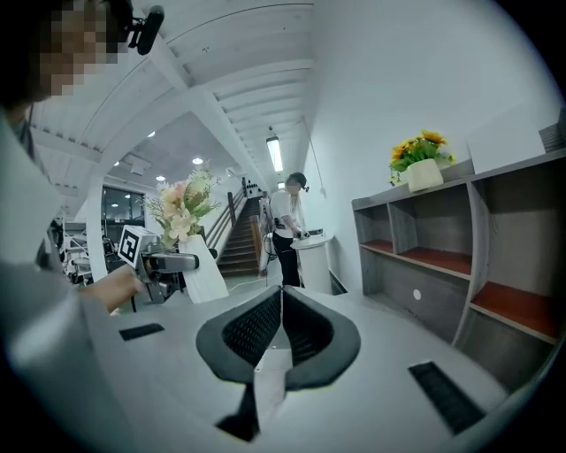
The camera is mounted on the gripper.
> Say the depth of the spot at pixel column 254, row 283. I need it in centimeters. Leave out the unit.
236.7
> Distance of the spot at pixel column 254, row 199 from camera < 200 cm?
no
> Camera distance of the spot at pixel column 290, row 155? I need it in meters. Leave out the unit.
2.916
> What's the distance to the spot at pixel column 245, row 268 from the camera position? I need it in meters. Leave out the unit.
2.855
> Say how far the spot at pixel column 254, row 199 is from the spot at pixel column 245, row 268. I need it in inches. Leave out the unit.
80.4
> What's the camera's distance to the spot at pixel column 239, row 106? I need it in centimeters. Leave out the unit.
136.0
